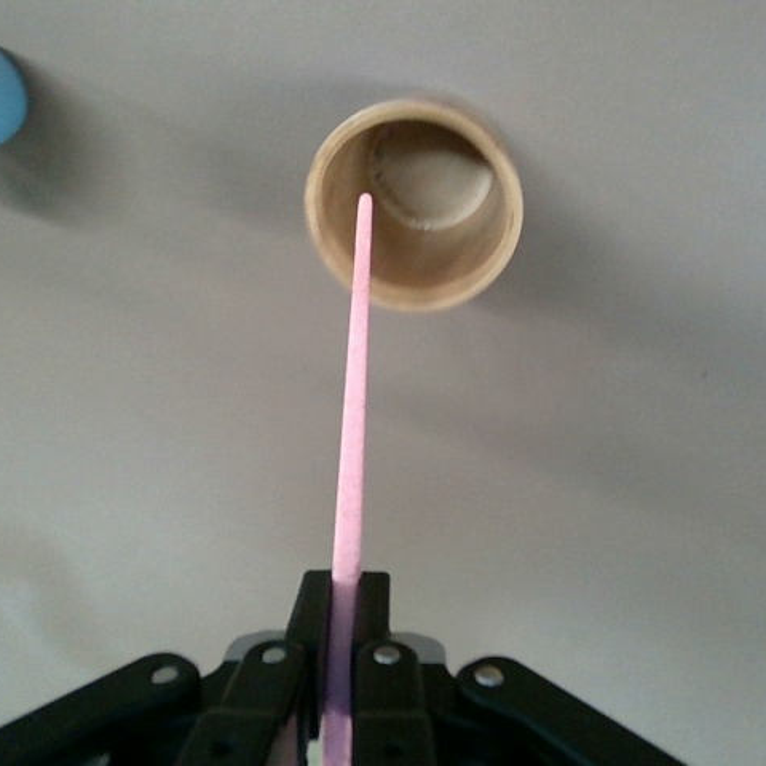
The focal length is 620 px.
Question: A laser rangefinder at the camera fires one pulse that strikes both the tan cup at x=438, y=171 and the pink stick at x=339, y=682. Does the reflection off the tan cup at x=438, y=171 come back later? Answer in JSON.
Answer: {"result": "yes"}

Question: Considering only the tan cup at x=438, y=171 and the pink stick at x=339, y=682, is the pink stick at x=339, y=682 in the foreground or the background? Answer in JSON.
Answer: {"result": "the foreground"}

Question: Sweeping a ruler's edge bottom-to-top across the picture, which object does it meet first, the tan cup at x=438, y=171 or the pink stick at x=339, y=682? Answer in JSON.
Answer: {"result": "the pink stick"}

